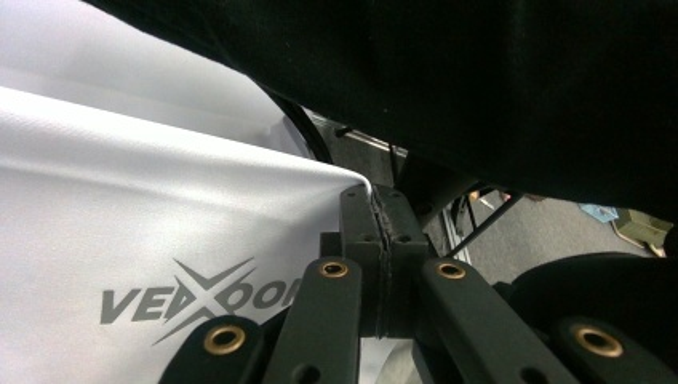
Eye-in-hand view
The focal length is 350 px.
Question: Depth of the point at column 139, row 95 from the viewer? Say it as you would aloud.
Answer: Two hundred seven millimetres

Question: dist the point at column 406, row 308 to the point at column 50, row 72? Say it as you would aloud.
Answer: Two hundred twenty-two millimetres

Question: How distant is the point at column 133, row 82 from the point at column 139, row 95? Say it as you would aloud.
Answer: Ten millimetres

